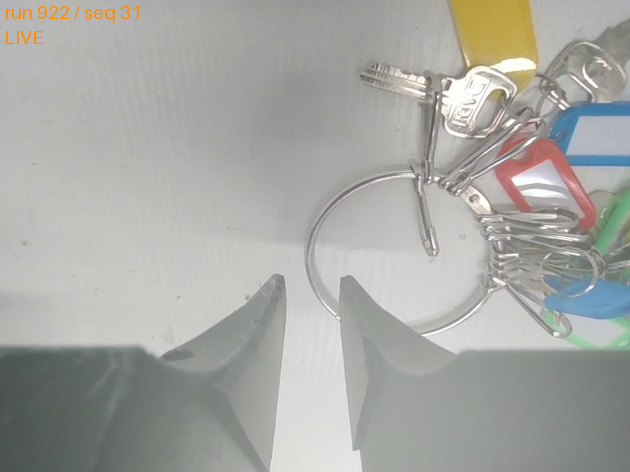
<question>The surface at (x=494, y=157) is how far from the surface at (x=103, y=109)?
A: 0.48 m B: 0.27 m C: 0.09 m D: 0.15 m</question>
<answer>D</answer>
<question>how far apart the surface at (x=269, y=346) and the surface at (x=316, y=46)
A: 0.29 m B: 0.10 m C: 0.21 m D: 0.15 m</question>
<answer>B</answer>
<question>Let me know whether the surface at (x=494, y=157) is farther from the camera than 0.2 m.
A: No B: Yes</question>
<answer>A</answer>
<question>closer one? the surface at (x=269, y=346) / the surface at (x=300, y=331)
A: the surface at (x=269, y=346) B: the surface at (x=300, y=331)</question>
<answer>A</answer>
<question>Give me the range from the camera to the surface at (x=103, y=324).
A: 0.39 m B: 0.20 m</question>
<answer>B</answer>
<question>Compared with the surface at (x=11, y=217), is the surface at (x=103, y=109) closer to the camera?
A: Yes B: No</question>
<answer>A</answer>
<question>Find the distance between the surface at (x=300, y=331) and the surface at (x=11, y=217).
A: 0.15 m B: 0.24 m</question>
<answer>A</answer>
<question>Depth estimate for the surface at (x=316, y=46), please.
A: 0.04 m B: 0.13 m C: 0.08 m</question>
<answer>B</answer>
